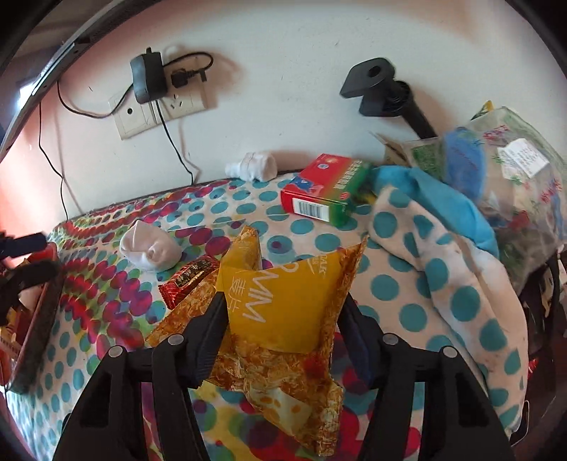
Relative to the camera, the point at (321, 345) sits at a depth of 0.09 m.
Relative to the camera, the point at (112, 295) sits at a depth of 0.22 m.
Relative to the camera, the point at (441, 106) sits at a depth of 0.28 m.
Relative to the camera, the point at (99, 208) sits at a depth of 0.41 m.
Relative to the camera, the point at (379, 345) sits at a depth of 0.07 m.
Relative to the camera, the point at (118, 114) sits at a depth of 0.28 m.
